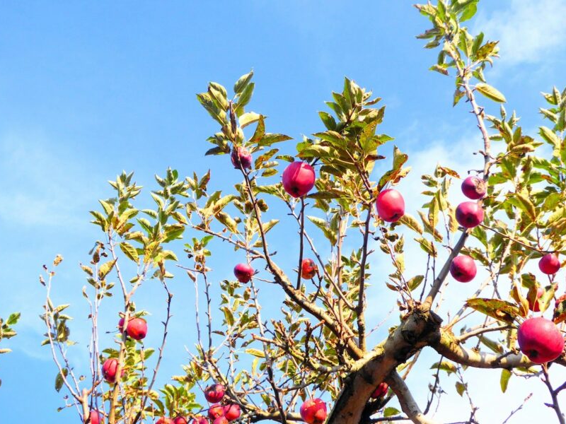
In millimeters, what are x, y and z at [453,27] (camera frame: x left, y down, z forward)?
(-1433, -1553, 4021)

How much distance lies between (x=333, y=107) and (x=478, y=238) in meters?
1.80

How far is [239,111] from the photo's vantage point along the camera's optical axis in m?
2.74

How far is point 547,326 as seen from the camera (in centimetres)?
243

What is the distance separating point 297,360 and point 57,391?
1.91 meters

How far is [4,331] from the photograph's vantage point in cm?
438

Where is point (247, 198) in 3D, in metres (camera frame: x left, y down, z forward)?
(0.29, -0.11, 3.84)

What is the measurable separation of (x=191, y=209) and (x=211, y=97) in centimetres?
110

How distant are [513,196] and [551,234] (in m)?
0.35

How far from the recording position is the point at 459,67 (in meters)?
3.79

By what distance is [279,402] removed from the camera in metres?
3.08

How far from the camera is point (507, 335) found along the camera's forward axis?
3.51m

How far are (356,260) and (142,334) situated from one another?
6.88 feet

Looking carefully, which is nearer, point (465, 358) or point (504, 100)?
point (465, 358)

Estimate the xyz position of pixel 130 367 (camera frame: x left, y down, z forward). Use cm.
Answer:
(147, 151, 456)

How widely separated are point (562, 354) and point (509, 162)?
1.28m

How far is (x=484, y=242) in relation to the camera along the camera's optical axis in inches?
146

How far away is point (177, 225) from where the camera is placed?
349 centimetres

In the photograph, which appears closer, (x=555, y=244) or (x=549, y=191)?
(x=555, y=244)

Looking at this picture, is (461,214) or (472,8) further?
(472,8)

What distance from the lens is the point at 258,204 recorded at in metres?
3.67
